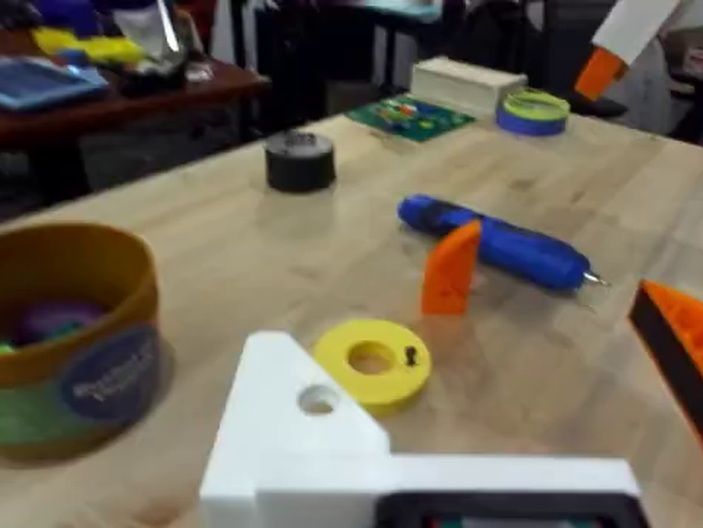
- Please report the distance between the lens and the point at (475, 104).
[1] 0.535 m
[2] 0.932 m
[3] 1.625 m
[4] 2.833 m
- [2] 0.932 m
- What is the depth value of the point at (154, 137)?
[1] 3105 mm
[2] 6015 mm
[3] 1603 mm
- [1] 3105 mm
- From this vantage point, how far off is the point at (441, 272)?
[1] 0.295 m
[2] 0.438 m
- [2] 0.438 m
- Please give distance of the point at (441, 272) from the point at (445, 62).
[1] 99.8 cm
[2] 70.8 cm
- [2] 70.8 cm
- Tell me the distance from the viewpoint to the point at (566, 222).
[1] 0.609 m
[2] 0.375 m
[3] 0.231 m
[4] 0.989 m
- [1] 0.609 m
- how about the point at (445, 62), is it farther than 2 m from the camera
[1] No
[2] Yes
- [1] No
